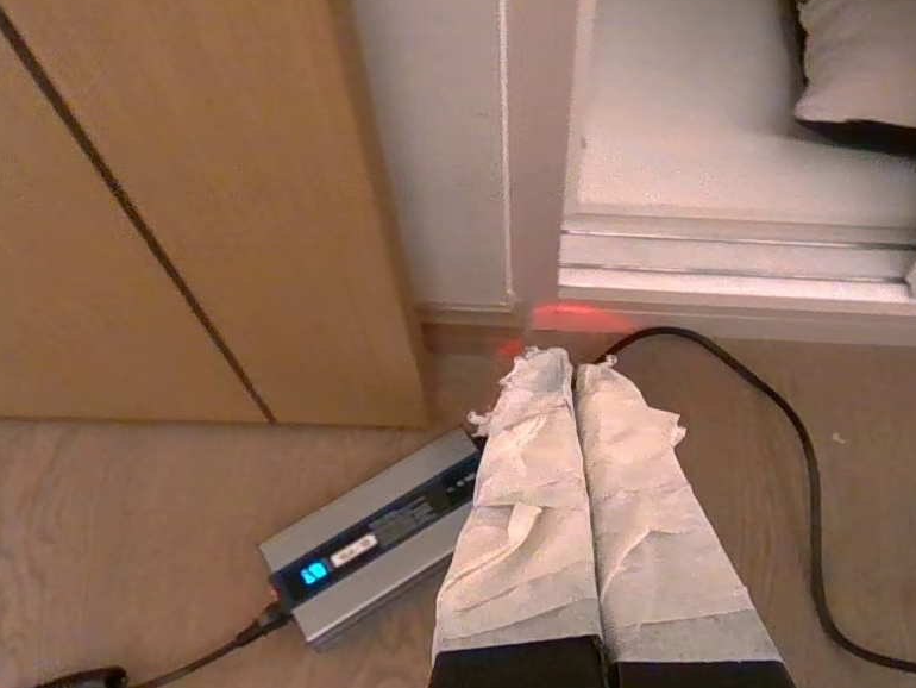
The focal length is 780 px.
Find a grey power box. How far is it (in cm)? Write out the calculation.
Position in the image: (376, 539)
Endpoints: (358, 485), (415, 580)
Size in the image = √((415 - 358)² + (580 - 485)²) = 111 px
Actual size ≈ 10.3 cm
Depth = focal length · actual size / size in the image = 780 · 10.3 / 111 = 72.4 cm
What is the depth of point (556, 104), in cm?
56.8
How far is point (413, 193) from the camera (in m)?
0.644
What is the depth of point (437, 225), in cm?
68.2
